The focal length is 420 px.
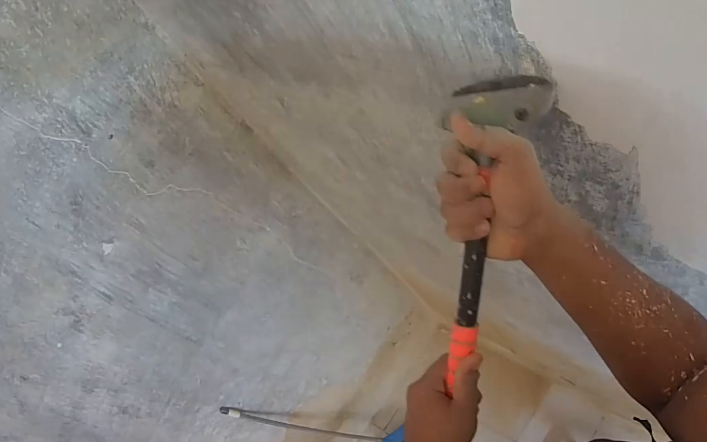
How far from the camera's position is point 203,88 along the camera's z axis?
85.4 centimetres

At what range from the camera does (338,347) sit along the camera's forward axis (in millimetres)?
1561

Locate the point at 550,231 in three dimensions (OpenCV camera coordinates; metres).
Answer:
(0.147, 0.008, 0.288)

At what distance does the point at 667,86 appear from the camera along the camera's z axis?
2.02m

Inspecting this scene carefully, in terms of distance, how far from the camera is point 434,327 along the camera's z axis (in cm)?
203.7

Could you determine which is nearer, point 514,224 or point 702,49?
point 514,224

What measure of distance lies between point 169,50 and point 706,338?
967mm

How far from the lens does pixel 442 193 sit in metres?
0.32

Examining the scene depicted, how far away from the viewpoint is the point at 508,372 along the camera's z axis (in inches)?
66.56

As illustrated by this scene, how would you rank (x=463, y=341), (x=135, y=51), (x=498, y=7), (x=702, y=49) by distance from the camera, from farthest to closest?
(x=702, y=49)
(x=135, y=51)
(x=463, y=341)
(x=498, y=7)

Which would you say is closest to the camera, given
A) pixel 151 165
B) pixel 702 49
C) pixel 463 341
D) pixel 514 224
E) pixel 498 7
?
pixel 498 7

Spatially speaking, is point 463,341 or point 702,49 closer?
point 463,341

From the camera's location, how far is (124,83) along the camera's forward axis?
72.9 centimetres

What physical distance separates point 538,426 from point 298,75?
1.75 m

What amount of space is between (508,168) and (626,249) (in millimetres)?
218

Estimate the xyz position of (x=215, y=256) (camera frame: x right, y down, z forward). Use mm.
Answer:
(-365, 92, 1051)

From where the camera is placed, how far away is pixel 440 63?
336 millimetres

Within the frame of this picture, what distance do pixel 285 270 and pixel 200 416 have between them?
585mm

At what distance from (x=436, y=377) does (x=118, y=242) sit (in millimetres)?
797

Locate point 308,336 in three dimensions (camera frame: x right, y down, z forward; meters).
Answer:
(-0.165, 0.407, 1.427)

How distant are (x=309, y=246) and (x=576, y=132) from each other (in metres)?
1.03

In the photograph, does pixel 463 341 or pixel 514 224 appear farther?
pixel 463 341

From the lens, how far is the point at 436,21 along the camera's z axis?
0.29 m
